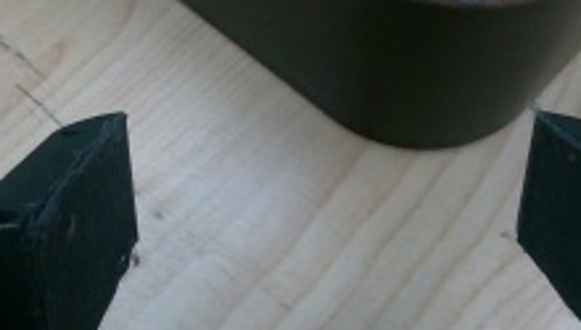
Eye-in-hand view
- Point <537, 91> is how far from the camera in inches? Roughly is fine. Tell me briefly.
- It's 7 inches away.
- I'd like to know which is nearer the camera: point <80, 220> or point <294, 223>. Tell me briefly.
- Point <80, 220> is closer to the camera.
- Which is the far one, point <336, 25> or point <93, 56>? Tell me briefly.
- Point <93, 56> is farther.
